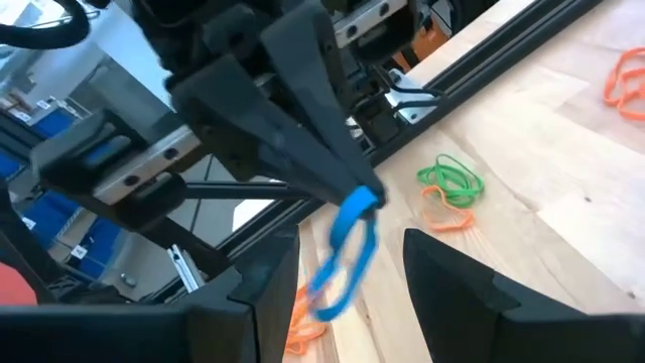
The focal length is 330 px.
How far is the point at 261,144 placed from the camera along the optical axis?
0.406 feet

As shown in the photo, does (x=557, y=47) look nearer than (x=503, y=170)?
No

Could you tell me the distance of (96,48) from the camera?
370.8cm

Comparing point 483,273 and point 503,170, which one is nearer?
point 483,273

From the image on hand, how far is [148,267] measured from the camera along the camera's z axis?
2925 mm

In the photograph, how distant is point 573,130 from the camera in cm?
32.5

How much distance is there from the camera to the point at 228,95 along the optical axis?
0.402 ft

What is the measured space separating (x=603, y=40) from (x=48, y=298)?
0.881 meters

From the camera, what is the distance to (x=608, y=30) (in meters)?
0.377

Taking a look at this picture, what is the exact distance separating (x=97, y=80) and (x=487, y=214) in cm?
469.6

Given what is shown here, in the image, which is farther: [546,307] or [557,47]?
[557,47]

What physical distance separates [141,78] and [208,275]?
417.2 centimetres

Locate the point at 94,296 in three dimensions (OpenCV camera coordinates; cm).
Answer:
(-40.8, 20.4, 57.8)

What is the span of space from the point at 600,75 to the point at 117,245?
12.684 ft

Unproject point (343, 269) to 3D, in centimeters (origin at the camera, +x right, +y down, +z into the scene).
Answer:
(2.5, 10.7, 40.3)

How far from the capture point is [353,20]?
15.6cm

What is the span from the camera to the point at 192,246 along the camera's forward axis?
52.2 cm

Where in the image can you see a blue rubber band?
[347,247]
